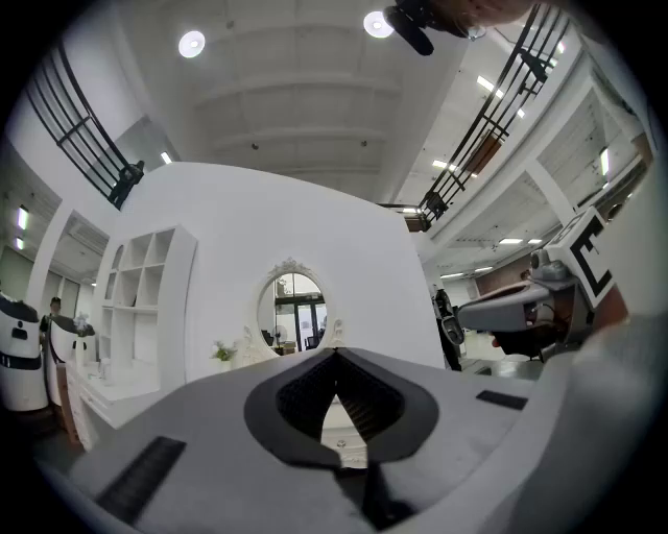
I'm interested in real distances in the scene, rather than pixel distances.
The Euclidean distance from the spot at pixel (282, 172) to the spot at pixel (289, 196) measures 398 centimetres.
The Euclidean distance from the spot at pixel (391, 178) to the spot at pixel (434, 277) measures 362 centimetres.
The Euclidean distance from the spot at pixel (412, 176) to the spot at pixel (275, 325) measures 594 centimetres.
The z-distance from the camera to the spot at pixel (291, 325) is 99 centimetres.
